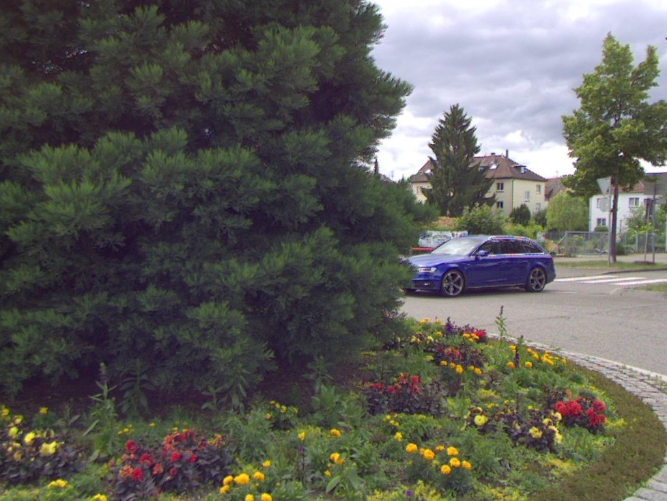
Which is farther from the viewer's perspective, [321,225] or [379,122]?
[379,122]

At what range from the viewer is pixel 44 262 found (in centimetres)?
443

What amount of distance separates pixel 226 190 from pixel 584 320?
843cm

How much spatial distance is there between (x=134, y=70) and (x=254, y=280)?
63.3 inches

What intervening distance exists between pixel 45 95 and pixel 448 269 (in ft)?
41.4

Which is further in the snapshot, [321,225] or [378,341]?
[378,341]

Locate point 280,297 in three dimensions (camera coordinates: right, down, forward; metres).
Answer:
(-0.39, 0.32, 4.82)

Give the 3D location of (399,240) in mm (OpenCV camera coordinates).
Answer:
(592, -86, 6136)

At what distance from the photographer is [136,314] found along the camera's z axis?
448cm

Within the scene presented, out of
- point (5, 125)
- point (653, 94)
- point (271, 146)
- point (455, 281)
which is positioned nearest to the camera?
point (5, 125)

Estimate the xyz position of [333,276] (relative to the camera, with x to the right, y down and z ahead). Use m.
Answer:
(0.00, 0.18, 4.99)

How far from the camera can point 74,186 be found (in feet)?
12.9

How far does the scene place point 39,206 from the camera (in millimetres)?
3964

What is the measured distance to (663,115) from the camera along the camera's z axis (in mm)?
29798

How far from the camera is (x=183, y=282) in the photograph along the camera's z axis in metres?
4.62

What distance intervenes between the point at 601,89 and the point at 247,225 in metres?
28.3

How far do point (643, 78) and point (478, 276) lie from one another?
687 inches

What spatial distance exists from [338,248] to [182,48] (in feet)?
6.41

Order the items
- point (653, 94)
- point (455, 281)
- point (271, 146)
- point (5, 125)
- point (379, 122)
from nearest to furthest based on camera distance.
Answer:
point (5, 125) → point (271, 146) → point (379, 122) → point (455, 281) → point (653, 94)

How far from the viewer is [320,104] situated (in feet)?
21.1

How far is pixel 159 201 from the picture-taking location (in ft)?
15.1

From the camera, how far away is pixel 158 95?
4.92m

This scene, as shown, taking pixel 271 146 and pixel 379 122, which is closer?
pixel 271 146
